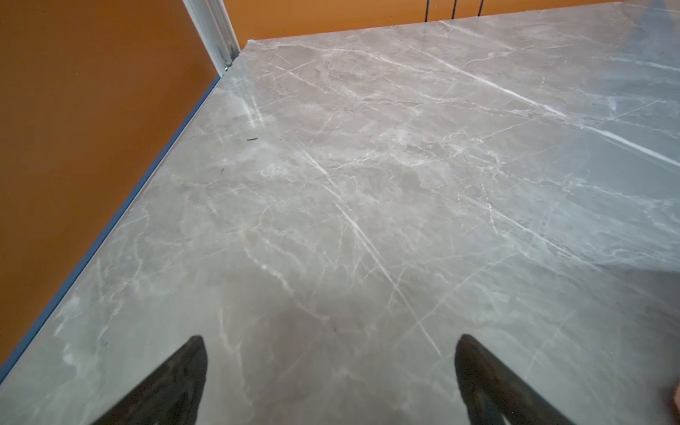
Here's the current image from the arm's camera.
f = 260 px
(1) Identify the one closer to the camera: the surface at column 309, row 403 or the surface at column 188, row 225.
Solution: the surface at column 309, row 403
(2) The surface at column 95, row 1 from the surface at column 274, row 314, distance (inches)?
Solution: about 13.4 in
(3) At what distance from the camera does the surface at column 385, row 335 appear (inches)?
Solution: about 6.0 in
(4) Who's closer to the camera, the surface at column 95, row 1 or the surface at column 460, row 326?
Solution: the surface at column 460, row 326
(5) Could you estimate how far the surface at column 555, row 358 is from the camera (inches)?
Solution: about 5.4 in
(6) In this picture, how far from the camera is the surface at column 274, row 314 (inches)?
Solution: about 6.6 in
